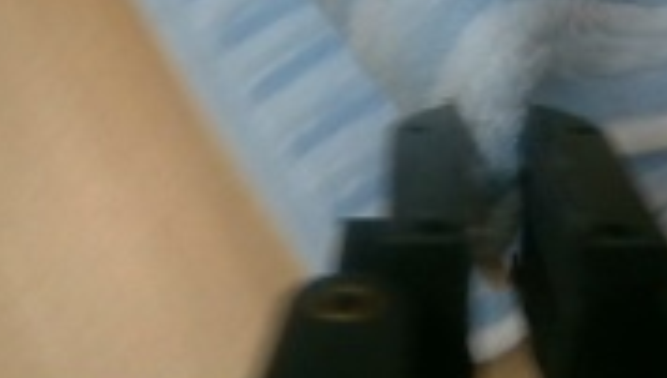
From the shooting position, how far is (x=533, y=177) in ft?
0.306

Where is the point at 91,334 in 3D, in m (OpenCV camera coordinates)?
(-0.054, 0.033, 0.194)

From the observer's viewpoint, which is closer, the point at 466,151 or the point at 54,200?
the point at 466,151

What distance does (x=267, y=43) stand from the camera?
0.622ft

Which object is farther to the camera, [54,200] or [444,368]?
[54,200]

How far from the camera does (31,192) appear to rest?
8.19 inches

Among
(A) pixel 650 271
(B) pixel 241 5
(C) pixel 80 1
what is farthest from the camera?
(C) pixel 80 1

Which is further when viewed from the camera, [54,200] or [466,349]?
[54,200]

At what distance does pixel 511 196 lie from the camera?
0.105m

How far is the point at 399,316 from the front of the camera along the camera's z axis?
0.072m

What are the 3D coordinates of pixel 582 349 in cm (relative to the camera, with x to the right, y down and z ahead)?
(2.4, 1.6, 7.8)

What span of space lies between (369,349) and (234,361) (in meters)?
0.123

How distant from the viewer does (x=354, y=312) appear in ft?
0.243

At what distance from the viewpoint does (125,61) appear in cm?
21.7

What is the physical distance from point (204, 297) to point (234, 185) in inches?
1.09

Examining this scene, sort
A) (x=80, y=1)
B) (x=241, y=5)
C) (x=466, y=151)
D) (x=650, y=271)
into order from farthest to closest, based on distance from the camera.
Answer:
1. (x=80, y=1)
2. (x=241, y=5)
3. (x=466, y=151)
4. (x=650, y=271)

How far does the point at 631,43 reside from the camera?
16.7 centimetres

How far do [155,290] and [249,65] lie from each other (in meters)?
0.056

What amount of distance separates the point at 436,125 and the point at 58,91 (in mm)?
138

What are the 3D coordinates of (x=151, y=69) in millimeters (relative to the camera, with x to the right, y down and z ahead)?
(-46, -31, 215)

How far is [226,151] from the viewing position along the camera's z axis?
0.204 meters

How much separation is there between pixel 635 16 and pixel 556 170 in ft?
0.316
